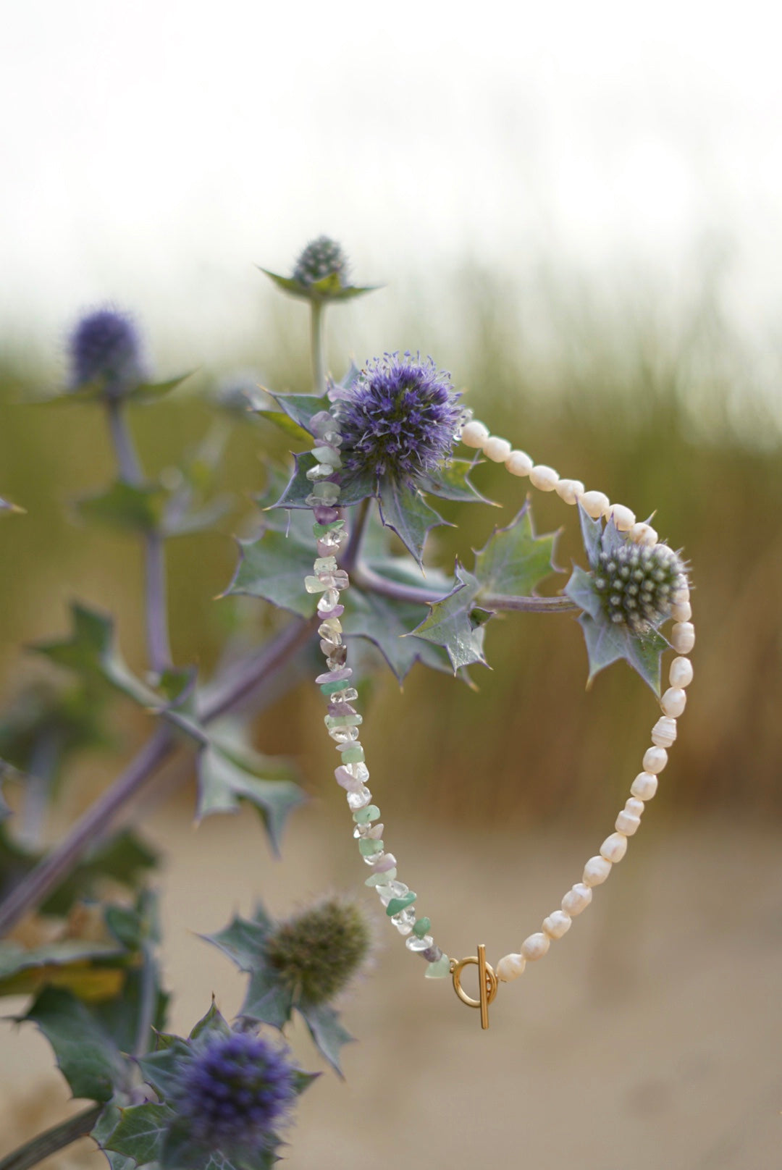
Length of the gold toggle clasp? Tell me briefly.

around 2.2cm

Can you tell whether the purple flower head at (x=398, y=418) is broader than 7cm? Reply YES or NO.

NO

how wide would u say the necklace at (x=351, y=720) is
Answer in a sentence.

My estimate is 9.3cm.

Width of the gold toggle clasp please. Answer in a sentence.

That'd be about 1.2cm.

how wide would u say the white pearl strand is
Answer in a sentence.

I'd estimate 0.5cm.

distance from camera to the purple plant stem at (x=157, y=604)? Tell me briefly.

Estimated at 43.9cm.

